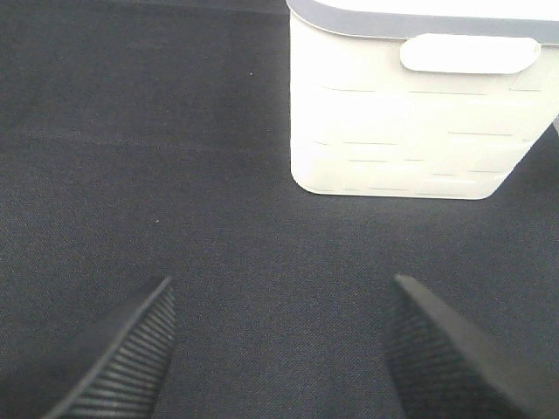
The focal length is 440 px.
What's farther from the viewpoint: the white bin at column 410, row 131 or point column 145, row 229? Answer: Point column 145, row 229
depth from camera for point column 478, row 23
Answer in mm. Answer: ~232 millimeters
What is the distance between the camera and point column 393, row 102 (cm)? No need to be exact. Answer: ~28 centimeters
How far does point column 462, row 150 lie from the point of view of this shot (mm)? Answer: ~321 millimeters
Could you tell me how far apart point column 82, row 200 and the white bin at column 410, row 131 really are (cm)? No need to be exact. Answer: ~27 centimeters
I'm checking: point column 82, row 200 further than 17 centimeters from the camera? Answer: Yes
